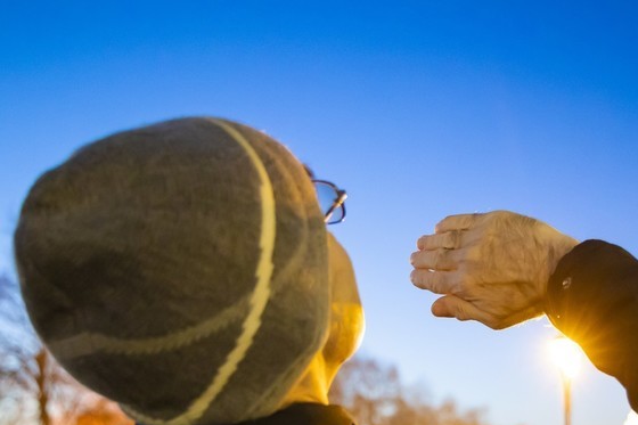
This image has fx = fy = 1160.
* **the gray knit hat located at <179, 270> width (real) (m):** 0.234
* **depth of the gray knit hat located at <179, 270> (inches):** 34.6
